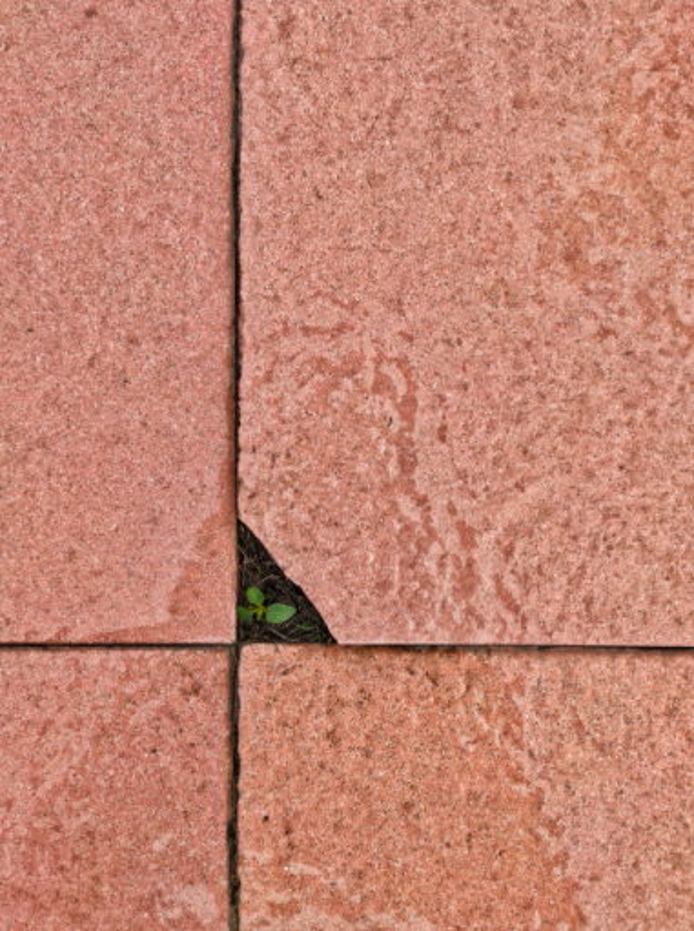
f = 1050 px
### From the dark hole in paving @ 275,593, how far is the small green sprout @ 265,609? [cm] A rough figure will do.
1

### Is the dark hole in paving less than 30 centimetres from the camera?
no

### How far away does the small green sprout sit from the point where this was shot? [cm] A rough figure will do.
57

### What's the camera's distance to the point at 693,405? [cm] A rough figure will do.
57

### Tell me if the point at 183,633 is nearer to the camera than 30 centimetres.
no

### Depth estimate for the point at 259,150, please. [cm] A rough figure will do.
57

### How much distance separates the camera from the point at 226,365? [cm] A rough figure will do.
57

